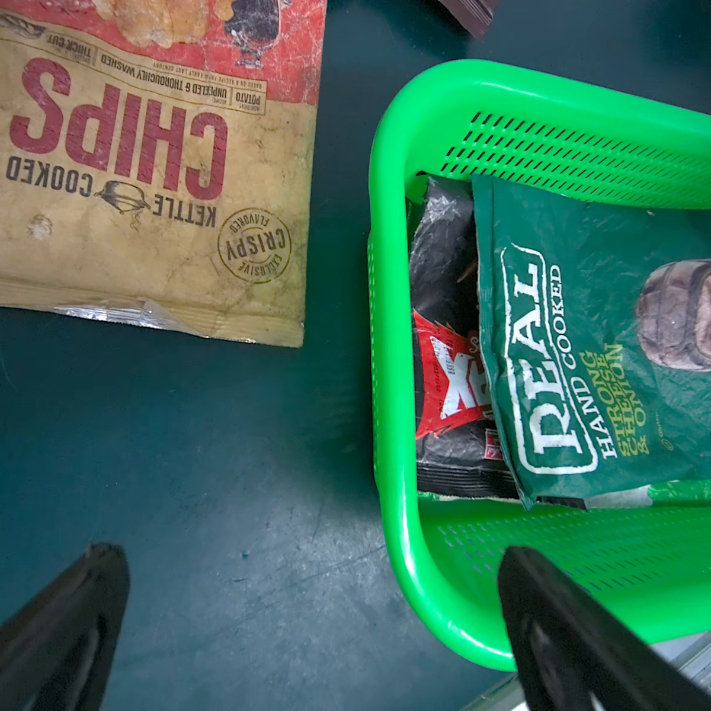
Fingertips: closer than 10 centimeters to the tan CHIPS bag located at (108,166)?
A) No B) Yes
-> A
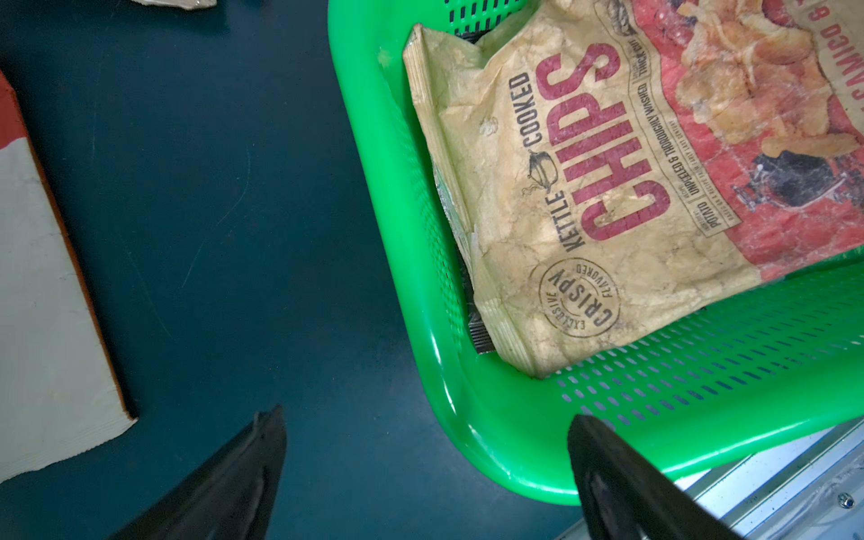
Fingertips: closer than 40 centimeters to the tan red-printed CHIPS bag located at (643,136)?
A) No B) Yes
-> B
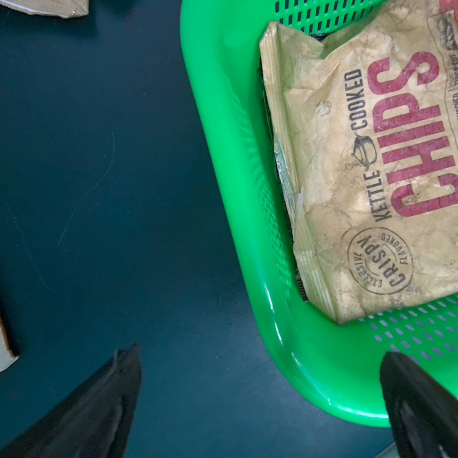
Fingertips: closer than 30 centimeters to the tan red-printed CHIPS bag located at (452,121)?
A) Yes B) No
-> A
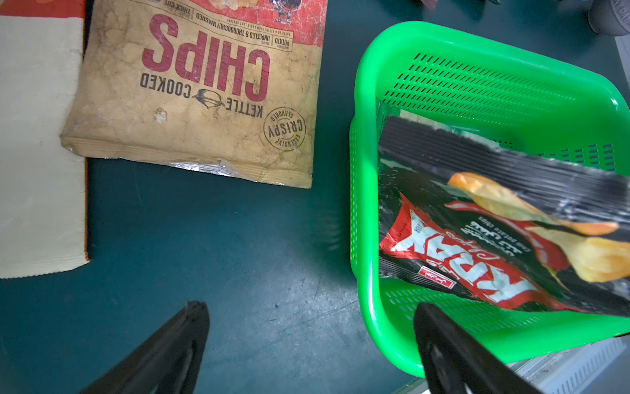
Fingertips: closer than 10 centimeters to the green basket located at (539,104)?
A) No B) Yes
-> A
